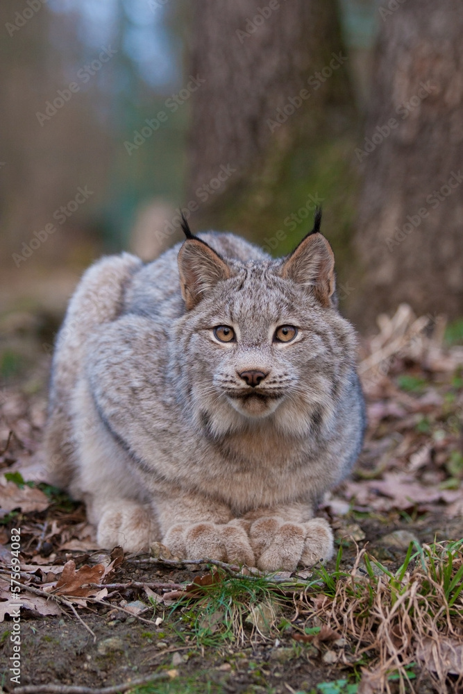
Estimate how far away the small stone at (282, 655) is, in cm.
262.9
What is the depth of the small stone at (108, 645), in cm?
268.2
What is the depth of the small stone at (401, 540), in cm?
381.6
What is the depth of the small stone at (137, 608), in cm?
295.9
